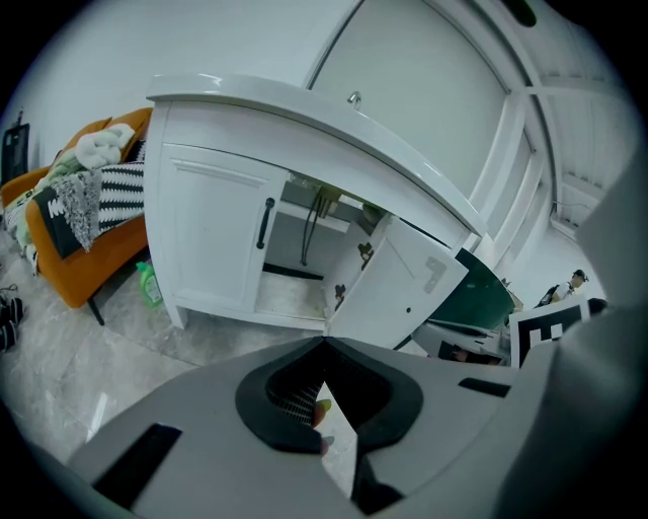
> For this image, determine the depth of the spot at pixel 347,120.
Around 8.1 in
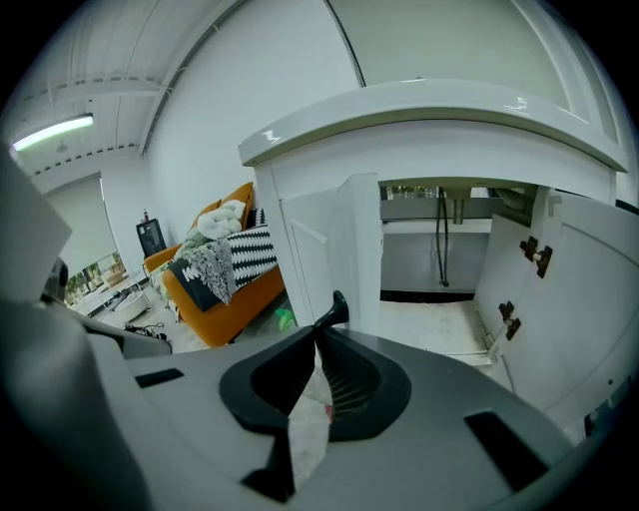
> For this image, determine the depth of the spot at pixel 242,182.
Around 36.7 in
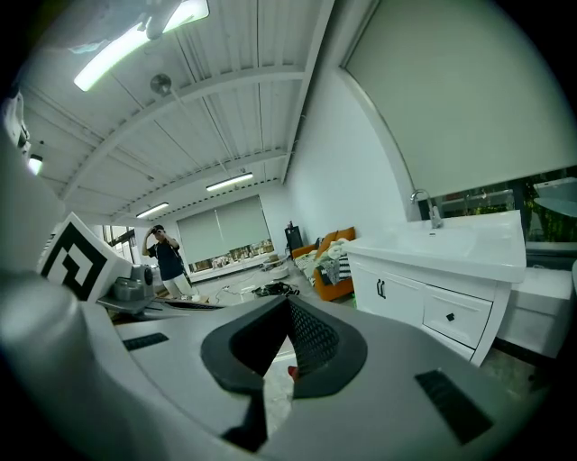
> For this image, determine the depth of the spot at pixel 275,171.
Around 161.0 in
